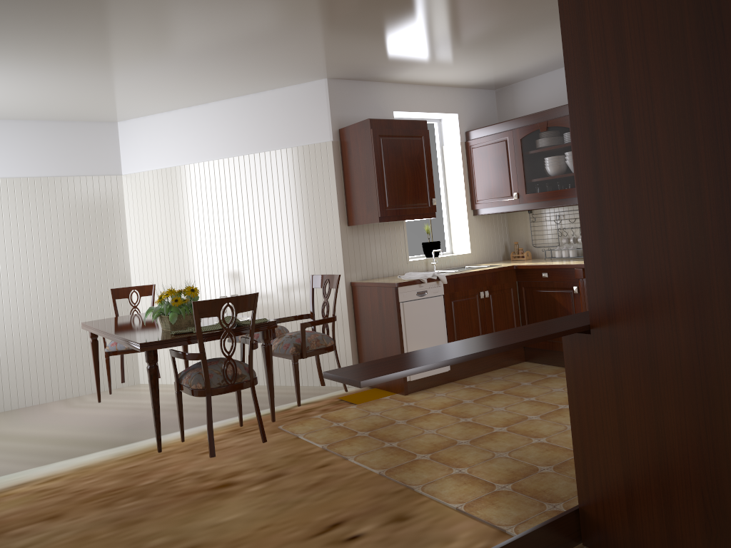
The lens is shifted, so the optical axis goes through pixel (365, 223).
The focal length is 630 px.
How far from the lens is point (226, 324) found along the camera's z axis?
120 inches

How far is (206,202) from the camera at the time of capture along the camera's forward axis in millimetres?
5505

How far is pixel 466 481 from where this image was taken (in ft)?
9.54

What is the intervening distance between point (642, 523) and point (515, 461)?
1.08 meters

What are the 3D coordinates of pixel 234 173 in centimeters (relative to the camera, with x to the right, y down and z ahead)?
(-112, -43, 538)

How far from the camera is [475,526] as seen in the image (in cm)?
248

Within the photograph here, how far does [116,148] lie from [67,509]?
3.64 meters

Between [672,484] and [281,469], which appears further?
[281,469]

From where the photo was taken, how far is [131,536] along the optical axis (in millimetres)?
2684

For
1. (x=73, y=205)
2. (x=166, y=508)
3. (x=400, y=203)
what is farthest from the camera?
(x=73, y=205)

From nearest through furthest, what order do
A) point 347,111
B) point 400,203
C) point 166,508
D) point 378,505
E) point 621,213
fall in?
point 621,213 → point 378,505 → point 166,508 → point 400,203 → point 347,111

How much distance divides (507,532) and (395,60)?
10.9 feet

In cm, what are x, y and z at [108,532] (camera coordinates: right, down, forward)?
(-112, 134, 274)

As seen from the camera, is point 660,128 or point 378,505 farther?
point 378,505

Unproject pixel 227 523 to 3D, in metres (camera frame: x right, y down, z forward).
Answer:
(-0.60, 1.29, 2.72)

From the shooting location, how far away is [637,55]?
6.40 feet

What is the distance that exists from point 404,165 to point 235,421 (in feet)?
7.23

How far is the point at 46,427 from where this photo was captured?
4.62m

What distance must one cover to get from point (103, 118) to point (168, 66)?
5.70 ft

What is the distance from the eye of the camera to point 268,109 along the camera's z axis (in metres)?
5.24

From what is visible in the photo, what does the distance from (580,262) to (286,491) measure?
2827 mm

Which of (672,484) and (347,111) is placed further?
(347,111)

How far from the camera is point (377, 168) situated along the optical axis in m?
4.67
